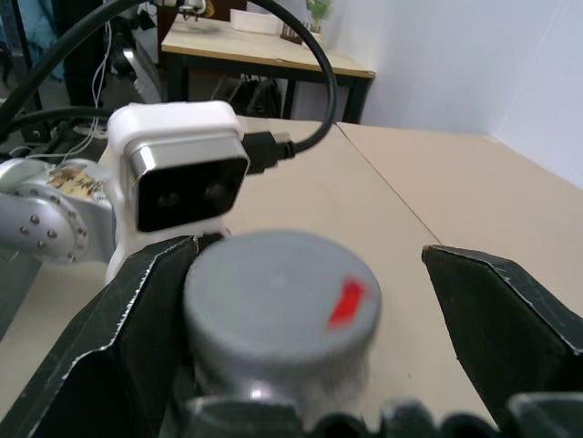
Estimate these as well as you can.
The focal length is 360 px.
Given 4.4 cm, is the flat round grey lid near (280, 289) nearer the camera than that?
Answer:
no
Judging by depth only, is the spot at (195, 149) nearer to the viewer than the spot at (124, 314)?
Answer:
no
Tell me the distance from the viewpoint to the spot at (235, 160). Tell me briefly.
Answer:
Around 13.0 cm.
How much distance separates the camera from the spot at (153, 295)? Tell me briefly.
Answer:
Maybe 6.9 cm.
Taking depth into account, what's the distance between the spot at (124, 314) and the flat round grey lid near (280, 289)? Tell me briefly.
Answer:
About 3.4 cm, straight-line.
